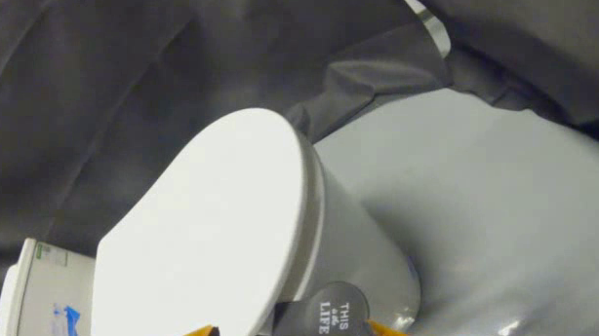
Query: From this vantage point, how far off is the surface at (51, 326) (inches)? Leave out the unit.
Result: 12.2
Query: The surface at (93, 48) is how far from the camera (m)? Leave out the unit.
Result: 0.645
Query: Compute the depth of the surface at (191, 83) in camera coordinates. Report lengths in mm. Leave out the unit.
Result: 842
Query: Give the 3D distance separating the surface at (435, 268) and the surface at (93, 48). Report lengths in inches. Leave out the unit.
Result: 38.9
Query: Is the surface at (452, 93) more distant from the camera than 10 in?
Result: yes
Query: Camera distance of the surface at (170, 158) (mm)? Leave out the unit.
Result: 963
